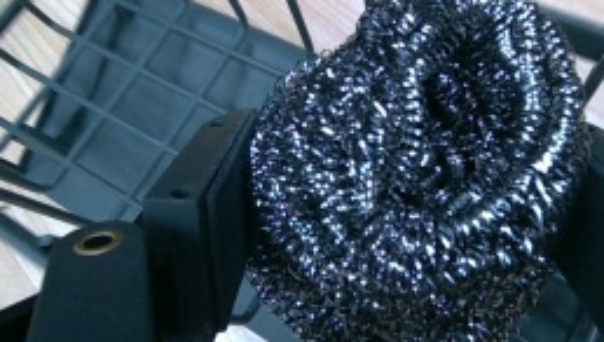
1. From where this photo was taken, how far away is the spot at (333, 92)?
Maybe 8.0 cm.
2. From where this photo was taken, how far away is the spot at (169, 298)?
Maybe 7.6 cm.
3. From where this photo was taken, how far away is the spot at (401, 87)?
Maybe 7.5 cm.
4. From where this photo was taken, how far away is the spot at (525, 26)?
Maybe 7.1 cm.
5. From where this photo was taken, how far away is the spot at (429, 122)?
Maybe 7.4 cm.
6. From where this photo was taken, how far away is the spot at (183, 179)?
Maybe 7.6 cm.
